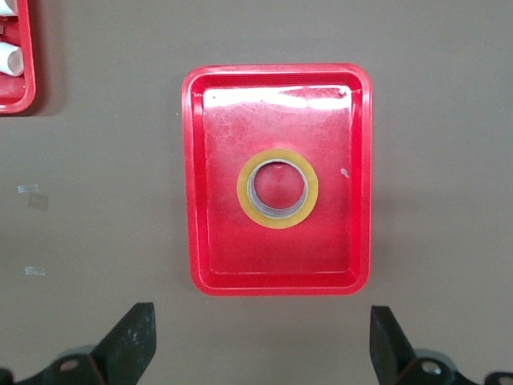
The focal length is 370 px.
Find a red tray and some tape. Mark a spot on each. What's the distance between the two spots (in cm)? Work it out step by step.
Red tray: pixel (297, 120), depth ≈ 54.0 cm
Tape: pixel (274, 218), depth ≈ 50.7 cm
Difference across the image ≈ 14.4 cm
Depth difference = 54.0 − 50.7 = 3.3 cm
Distance = √(difference across the image² + depth difference²) = √(14.4² + 3.3²) = 14.8 cm
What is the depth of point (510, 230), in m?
0.56
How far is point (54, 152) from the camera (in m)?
0.55
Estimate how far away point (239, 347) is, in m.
0.59
